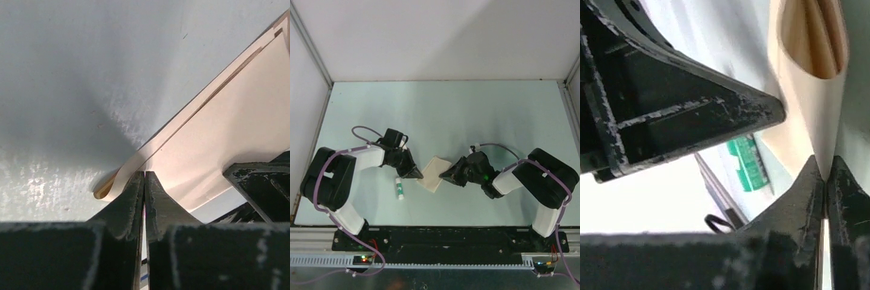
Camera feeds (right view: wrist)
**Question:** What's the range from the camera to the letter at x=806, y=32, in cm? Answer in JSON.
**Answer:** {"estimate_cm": 13.6}

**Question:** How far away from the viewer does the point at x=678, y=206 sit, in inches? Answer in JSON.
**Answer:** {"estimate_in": 30.8}

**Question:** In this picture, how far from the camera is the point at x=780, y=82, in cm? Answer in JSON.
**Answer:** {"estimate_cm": 19.9}

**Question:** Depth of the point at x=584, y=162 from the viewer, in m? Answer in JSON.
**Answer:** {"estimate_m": 0.212}

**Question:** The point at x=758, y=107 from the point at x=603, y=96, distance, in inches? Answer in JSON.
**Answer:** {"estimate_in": 3.0}

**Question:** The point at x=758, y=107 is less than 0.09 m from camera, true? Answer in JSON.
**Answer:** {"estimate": false}

